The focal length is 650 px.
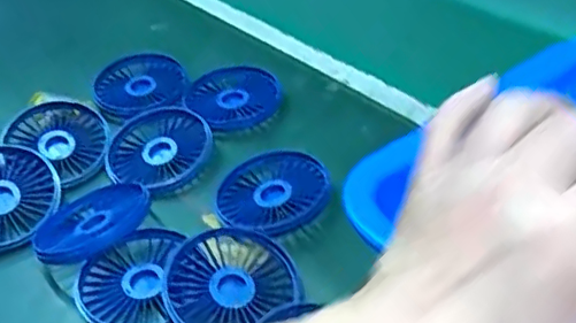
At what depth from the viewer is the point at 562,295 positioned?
7.59 inches

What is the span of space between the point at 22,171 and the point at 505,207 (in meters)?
0.430

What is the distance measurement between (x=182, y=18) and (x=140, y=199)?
290 millimetres

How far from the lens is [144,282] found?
44.4cm

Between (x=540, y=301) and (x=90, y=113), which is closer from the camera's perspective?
(x=540, y=301)

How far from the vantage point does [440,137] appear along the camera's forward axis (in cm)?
24.8

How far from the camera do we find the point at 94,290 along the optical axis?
442mm

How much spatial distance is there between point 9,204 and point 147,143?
117 millimetres

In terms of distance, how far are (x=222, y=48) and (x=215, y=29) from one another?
21mm

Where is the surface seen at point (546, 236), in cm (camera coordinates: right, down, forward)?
(7.7, 2.2, 19.3)

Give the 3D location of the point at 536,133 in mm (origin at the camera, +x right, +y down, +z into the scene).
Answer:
(87, -10, 226)

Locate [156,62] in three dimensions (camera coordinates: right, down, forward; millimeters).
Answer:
(-131, -98, 644)

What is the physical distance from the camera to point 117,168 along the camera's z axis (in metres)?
0.531

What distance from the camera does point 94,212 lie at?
48.7 centimetres

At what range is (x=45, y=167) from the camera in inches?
20.58

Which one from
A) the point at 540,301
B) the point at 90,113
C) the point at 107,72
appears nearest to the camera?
the point at 540,301

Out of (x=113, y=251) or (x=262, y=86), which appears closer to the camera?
(x=113, y=251)

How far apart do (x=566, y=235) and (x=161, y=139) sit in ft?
1.314

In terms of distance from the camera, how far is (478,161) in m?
0.227

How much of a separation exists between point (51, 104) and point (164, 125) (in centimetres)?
10.2

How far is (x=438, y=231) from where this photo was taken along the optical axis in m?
0.218

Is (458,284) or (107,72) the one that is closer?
(458,284)

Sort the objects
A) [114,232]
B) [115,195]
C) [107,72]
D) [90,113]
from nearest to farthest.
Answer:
[114,232] < [115,195] < [90,113] < [107,72]
